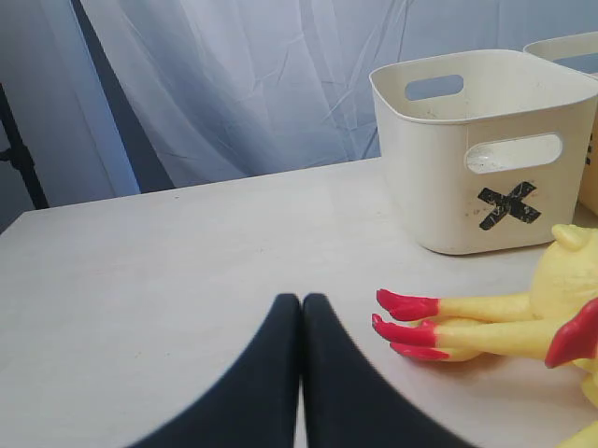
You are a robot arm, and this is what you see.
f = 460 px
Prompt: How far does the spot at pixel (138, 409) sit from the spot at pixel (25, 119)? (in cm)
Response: 89.9 cm.

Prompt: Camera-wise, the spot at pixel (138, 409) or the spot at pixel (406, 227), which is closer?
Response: The spot at pixel (138, 409).

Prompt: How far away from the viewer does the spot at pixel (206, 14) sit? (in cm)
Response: 76.2 cm.

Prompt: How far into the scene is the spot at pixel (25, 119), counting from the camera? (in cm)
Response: 102.7 cm.

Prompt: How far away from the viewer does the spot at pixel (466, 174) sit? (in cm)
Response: 39.2 cm.

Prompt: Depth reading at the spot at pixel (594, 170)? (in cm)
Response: 45.0 cm.

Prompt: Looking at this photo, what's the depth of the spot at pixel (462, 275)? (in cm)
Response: 42.4 cm.

